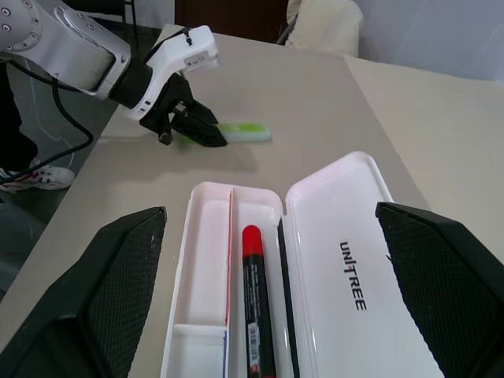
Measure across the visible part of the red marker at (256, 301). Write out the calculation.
Physical size ≈ 1.7 cm
Endpoints: (245, 302), (268, 301)
Apparent size = √((268 − 245)² + (302 − 301)²) = 23 px
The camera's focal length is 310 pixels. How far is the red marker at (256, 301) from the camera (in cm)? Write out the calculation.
Distance from the camera = focal length × physical size ÷ apparent size = 310 × 1.7 ÷ 23 = 22.9 cm
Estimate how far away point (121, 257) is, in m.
0.07
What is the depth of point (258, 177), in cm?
35.9
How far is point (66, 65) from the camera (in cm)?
26.9
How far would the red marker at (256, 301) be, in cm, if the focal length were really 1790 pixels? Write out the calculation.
Distance from the camera = focal length × physical size ÷ apparent size = 1790 × 1.7 ÷ 23 = 132.3 cm
